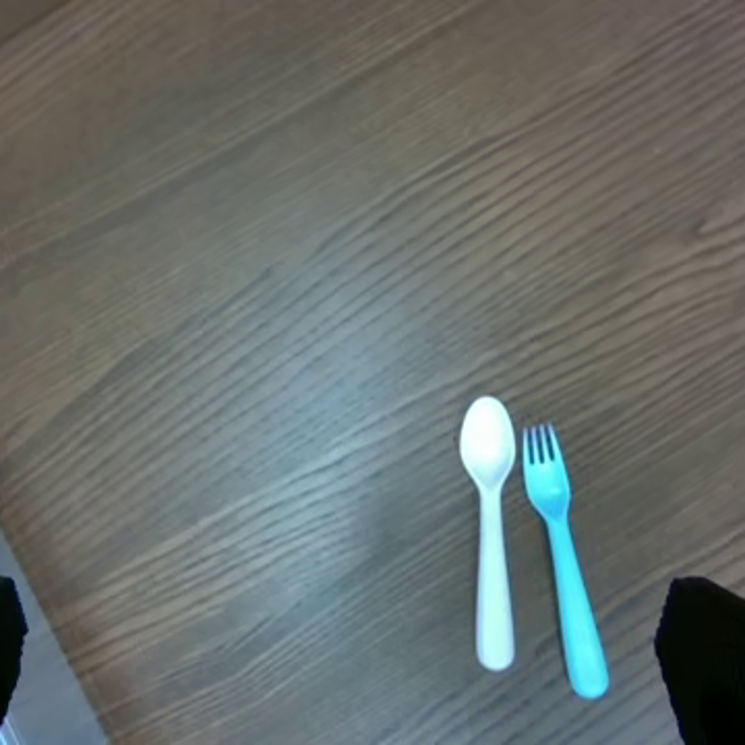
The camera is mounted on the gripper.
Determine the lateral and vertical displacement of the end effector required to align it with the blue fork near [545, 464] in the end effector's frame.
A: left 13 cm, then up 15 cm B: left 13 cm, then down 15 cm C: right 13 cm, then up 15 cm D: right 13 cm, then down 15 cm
D
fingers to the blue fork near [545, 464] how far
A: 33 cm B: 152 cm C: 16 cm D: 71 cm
A
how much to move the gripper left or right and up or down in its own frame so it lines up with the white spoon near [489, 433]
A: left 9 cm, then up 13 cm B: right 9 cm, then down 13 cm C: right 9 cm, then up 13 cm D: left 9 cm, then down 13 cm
B
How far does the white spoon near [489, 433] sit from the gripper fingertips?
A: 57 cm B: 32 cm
B
